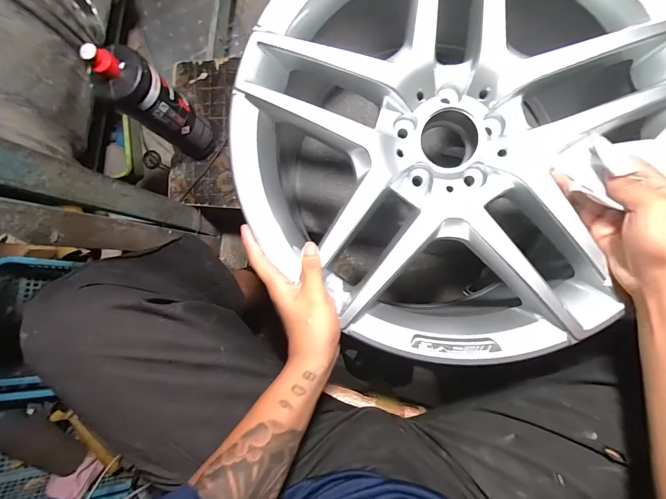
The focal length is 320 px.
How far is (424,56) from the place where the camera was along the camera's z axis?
364 mm

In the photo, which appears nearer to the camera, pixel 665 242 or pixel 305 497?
pixel 665 242

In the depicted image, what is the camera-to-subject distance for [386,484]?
34.9 cm

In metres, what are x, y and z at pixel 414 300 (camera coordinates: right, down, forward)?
(0.197, 0.124, 0.766)

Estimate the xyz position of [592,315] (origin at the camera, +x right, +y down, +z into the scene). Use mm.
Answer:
(275, 70, 335)

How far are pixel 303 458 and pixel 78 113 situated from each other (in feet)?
2.274

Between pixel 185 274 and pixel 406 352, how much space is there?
29.6 cm

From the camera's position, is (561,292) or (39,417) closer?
(561,292)

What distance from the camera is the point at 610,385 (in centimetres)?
33.9

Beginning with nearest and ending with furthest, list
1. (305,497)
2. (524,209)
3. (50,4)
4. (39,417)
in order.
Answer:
(305,497), (524,209), (50,4), (39,417)

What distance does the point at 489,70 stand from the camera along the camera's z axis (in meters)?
0.362

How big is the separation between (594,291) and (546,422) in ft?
0.512

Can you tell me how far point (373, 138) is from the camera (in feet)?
1.260

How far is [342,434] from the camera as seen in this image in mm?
406

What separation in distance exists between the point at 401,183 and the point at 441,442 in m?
0.337

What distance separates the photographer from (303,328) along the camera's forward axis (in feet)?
1.024

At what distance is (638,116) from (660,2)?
0.116 m

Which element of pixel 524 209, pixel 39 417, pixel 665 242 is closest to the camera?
pixel 665 242

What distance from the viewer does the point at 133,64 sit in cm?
43.9

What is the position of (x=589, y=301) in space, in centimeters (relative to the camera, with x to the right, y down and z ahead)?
(27.9, 5.7, 34.5)

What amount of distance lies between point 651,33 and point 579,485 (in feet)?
1.573

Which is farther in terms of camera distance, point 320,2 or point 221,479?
point 320,2

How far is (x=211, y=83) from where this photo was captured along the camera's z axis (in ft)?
2.231
